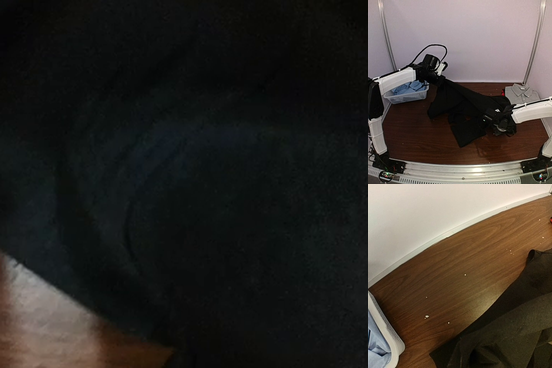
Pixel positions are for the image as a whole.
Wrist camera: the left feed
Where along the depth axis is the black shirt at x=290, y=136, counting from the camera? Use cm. It's roughly 13.3 cm from the lens.
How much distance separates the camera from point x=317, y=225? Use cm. Around 12.9 cm.
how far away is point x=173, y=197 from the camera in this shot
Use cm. I'd say 12.2 cm.
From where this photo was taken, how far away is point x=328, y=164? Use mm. The depth is 134 mm.
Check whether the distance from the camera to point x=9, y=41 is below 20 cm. yes
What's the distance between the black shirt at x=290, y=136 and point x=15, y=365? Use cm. That's roughly 9.5 cm.
